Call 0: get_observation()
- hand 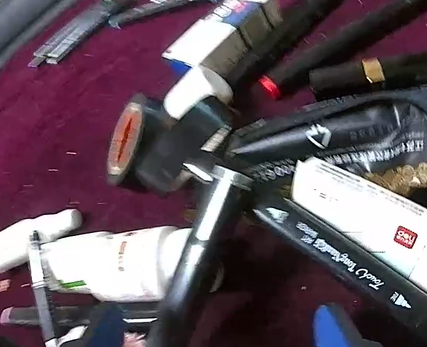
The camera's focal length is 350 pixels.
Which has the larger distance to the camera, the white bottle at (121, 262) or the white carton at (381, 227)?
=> the white bottle
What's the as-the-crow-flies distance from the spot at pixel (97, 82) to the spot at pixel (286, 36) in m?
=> 0.206 m
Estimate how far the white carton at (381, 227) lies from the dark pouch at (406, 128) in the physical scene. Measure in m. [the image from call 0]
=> 0.040 m
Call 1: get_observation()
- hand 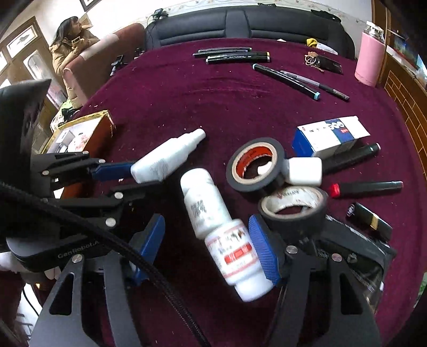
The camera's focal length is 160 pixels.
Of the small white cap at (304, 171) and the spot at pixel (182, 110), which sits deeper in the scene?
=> the spot at pixel (182, 110)
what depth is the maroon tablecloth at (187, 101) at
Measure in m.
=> 0.255 m
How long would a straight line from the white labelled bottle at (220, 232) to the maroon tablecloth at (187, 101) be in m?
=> 0.222 m
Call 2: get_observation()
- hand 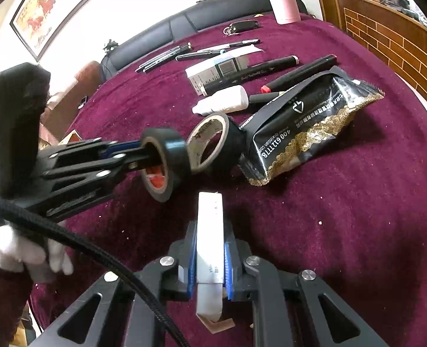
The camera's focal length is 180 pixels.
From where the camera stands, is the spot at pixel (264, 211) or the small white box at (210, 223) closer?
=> the small white box at (210, 223)
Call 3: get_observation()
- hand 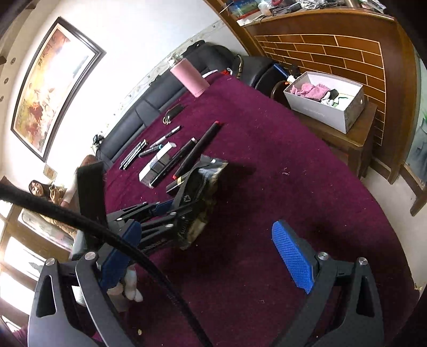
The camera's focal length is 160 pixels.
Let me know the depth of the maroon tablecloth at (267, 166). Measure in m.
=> 0.201 m
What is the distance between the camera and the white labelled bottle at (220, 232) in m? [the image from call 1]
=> 0.113 m
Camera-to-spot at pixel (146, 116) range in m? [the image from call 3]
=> 1.441 m
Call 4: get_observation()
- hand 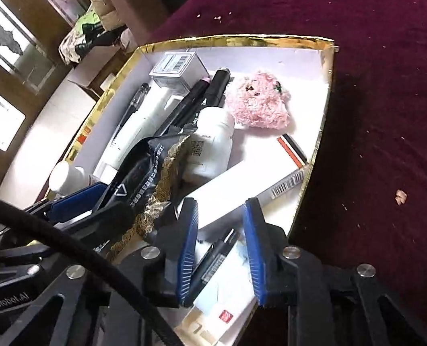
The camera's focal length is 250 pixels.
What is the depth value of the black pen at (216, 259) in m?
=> 0.161 m
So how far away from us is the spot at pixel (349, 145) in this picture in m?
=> 0.165 m
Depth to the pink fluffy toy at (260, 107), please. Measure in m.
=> 0.180 m
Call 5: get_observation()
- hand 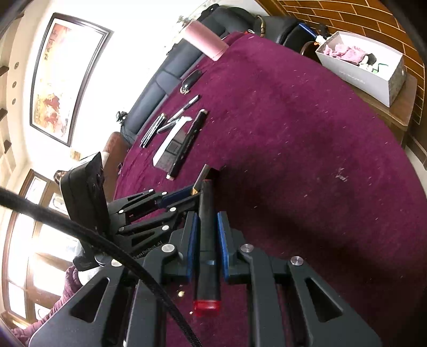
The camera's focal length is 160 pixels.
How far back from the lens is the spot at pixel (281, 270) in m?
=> 0.064 m
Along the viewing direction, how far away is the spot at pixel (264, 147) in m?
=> 0.161 m
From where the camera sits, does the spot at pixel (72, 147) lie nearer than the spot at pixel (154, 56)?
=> no
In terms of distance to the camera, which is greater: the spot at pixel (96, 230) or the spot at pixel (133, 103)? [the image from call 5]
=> the spot at pixel (133, 103)
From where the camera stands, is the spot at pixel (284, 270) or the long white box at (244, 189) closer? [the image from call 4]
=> the spot at pixel (284, 270)
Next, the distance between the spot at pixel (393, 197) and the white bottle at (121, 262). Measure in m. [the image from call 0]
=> 0.119 m
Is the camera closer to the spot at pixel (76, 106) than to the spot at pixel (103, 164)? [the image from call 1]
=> no
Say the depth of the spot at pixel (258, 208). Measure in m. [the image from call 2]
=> 0.126 m
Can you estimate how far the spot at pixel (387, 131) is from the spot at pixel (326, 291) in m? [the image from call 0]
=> 0.071 m
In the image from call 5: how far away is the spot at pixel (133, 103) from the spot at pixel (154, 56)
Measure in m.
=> 0.613 m
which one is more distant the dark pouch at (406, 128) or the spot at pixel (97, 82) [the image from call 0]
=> the spot at pixel (97, 82)
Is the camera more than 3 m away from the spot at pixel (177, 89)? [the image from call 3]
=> no
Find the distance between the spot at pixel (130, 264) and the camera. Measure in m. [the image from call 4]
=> 0.078 m
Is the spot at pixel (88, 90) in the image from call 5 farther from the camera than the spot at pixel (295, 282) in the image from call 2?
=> yes
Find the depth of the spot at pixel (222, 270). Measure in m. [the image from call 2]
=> 0.084 m
